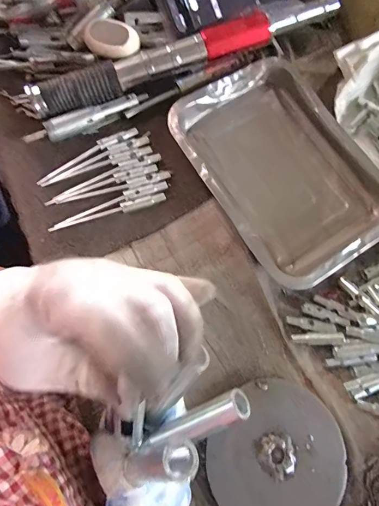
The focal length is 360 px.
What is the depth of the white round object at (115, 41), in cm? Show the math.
Edges: (83, 38), (140, 38)
True span ≈ 6.7 cm
Span in pixels = 140 - 83 = 57 px
Distance from the camera = focal length * true span / span in pixels = 360 * 6.7 / 57 = 42.3 cm
